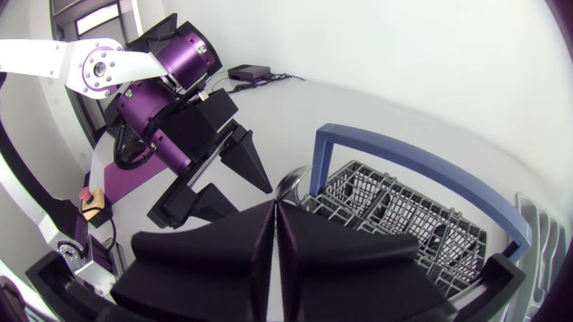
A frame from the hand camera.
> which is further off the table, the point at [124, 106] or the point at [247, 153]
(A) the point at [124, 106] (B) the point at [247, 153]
(A) the point at [124, 106]
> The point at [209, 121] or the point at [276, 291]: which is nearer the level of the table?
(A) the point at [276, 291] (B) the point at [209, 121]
(A) the point at [276, 291]
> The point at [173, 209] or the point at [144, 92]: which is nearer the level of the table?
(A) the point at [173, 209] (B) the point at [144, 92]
(A) the point at [173, 209]
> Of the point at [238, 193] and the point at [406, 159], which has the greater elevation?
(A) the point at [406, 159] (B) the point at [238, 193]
(A) the point at [406, 159]
